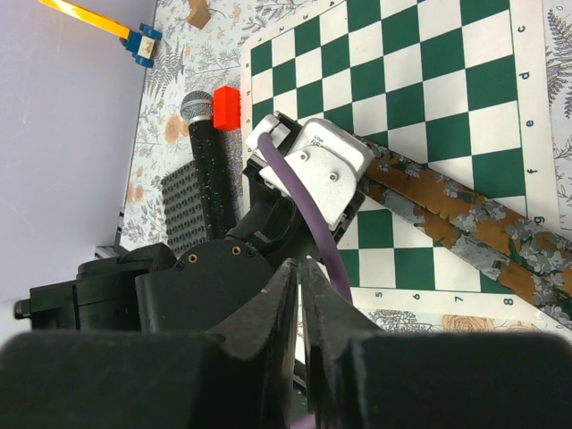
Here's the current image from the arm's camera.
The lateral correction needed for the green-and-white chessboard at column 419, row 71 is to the right.
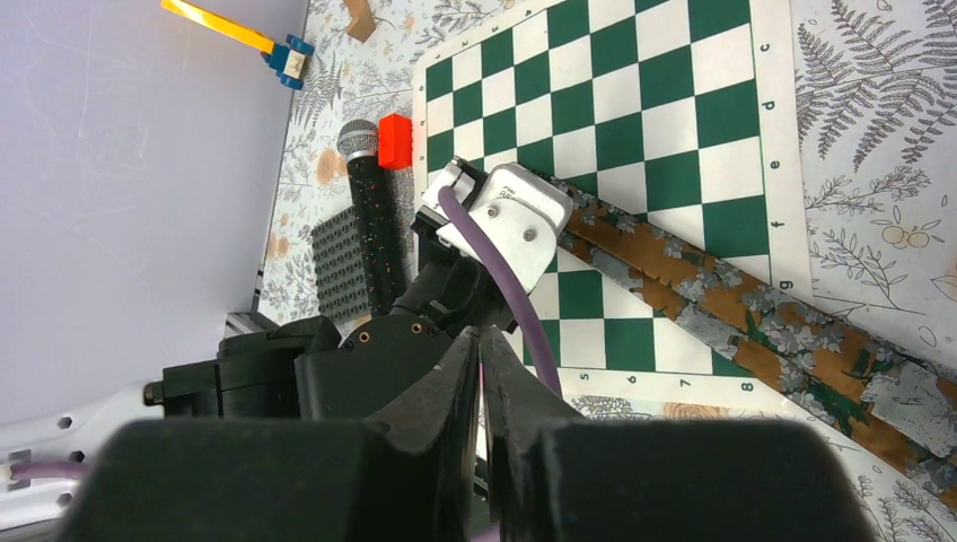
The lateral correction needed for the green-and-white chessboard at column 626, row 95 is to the right.
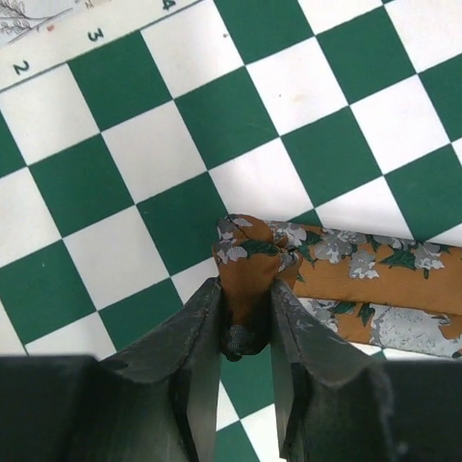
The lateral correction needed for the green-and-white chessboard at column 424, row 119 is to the right.
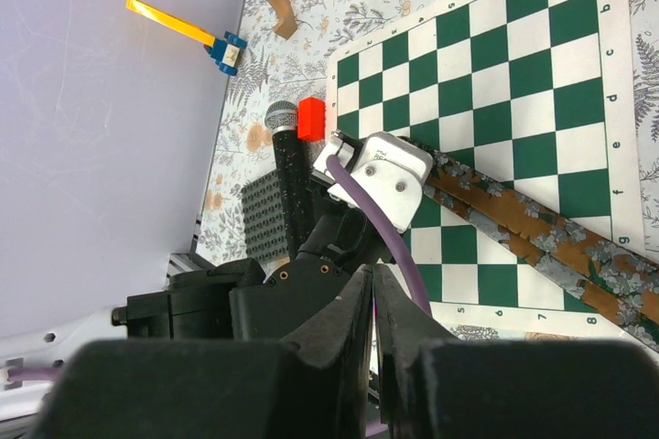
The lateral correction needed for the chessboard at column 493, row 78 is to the right.
